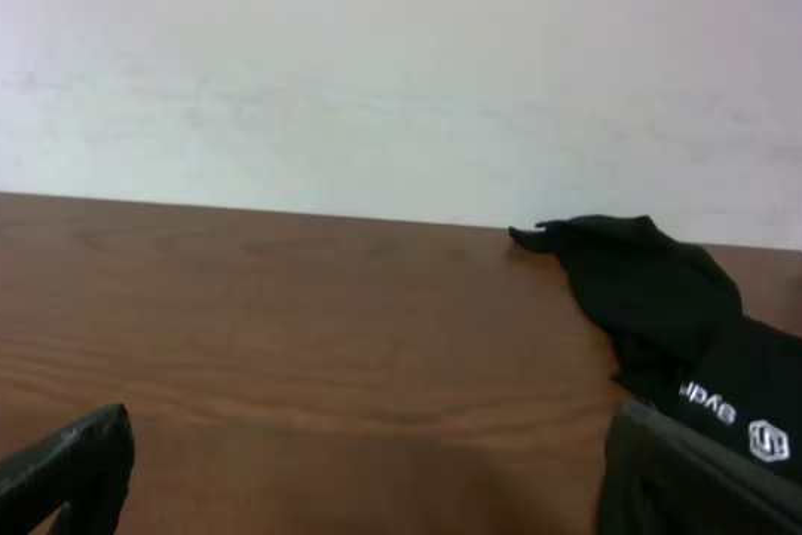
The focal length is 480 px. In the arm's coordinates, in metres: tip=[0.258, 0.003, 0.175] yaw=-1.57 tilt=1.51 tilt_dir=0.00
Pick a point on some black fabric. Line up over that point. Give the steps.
Black fabric: pixel (731, 376)
Going straight down, the gripper lands: below the picture
Error right in the picture ≈ 0.234 m
Error up in the picture ≈ 0.169 m
Picture right, in the arm's axes = (cos(yaw), sin(yaw)) = (cos(-1.57), sin(-1.57)) = (0.001, -1.000)
Picture up, in the arm's axes = (-sin(yaw), cos(yaw)) = (1.000, 0.001)
Move = error right × picture right + error up × picture up = 0.234 × (0.001, -1.000) + 0.169 × (1.000, 0.001) = (0.169, -0.234) m
New position = tip + move = (0.258, 0.003) + (0.169, -0.234) = (0.427, -0.231) m
Distance to move = √(0.169² + (-0.234)²) = 0.289 m
Already lined up (within 0.02 m)? 0.289 ≥ 0.02, so no
